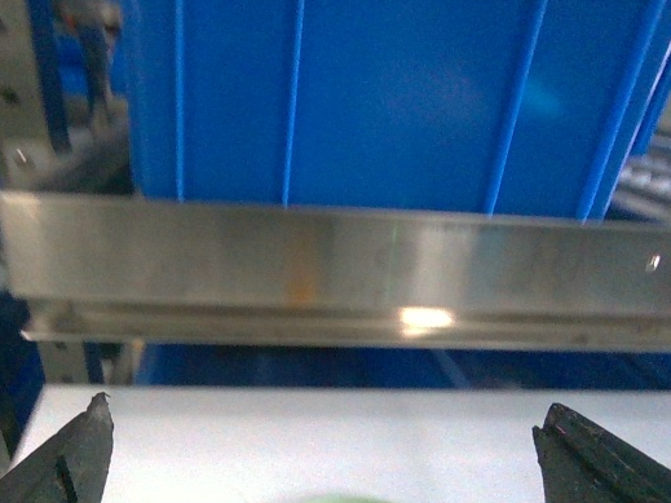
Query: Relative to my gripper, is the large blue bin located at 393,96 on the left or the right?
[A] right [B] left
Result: A
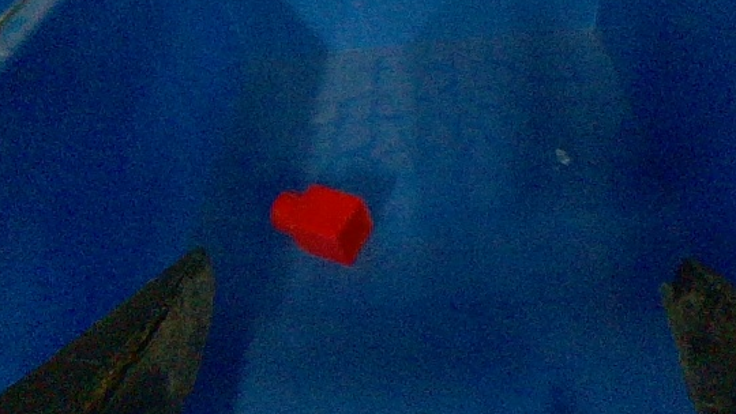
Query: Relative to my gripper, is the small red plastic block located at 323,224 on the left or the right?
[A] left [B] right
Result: A
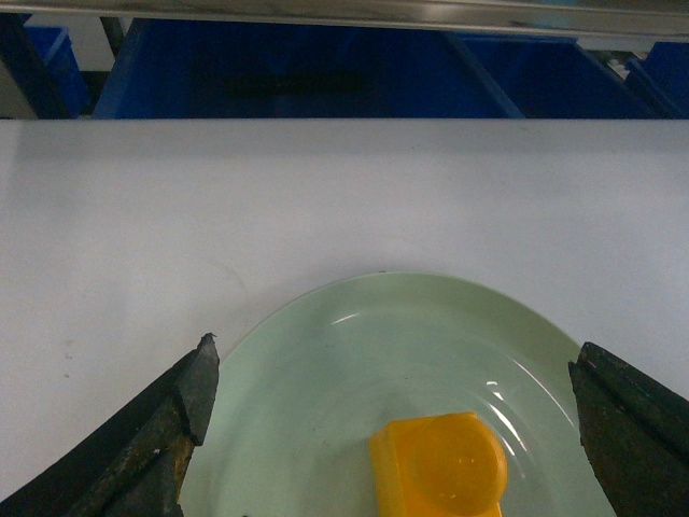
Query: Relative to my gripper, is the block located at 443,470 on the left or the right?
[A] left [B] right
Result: B
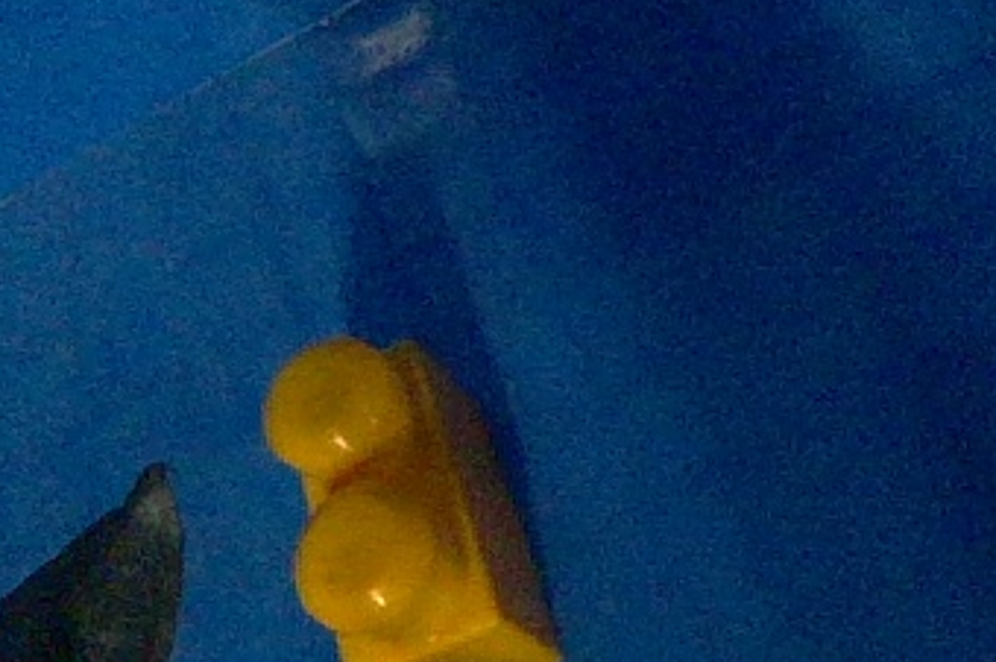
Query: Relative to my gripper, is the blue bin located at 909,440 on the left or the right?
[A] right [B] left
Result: A
